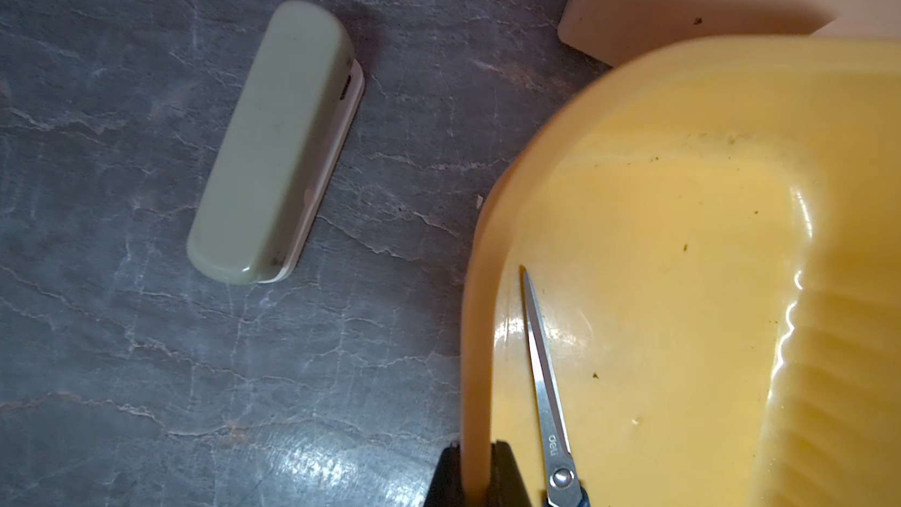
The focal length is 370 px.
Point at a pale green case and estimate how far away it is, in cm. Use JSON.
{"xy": [304, 83], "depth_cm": 13.6}
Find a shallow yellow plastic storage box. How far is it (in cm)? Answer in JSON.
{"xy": [744, 216], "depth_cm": 14.5}
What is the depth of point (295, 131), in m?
0.14
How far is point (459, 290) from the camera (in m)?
0.18
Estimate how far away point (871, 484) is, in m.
0.14
